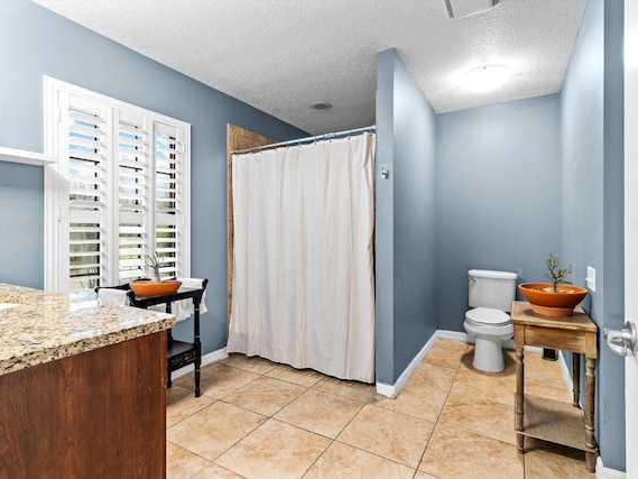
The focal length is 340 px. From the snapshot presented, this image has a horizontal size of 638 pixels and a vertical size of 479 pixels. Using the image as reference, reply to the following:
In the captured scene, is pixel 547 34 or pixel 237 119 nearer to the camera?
pixel 547 34

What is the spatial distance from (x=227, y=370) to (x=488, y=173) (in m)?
3.14

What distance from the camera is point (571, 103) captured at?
2474 millimetres

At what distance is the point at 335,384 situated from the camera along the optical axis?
8.82 ft

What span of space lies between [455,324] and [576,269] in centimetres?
154

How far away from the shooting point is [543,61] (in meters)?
2.57

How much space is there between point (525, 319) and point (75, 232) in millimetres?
2734

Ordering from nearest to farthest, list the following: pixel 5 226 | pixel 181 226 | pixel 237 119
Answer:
pixel 5 226 < pixel 181 226 < pixel 237 119

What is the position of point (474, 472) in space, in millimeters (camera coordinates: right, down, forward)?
(773, 1156, 1683)

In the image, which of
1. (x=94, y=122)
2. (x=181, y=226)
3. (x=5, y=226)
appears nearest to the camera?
(x=5, y=226)

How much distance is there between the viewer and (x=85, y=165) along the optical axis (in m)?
2.23

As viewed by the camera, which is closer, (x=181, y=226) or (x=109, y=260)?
(x=109, y=260)

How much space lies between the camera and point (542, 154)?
10.6 feet

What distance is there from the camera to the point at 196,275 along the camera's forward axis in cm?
297

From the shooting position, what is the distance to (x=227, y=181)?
3235 mm

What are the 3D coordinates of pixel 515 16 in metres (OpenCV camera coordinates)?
(1.19, -1.35, 2.05)

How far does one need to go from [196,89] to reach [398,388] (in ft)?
9.58

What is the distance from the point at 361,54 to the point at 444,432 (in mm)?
2594

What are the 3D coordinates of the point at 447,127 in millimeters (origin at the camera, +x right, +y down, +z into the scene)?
(1385, -1202, 3653)

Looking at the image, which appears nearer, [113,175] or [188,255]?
[113,175]

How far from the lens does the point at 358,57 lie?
101 inches

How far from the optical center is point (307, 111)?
371cm

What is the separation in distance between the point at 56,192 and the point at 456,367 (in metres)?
3.23
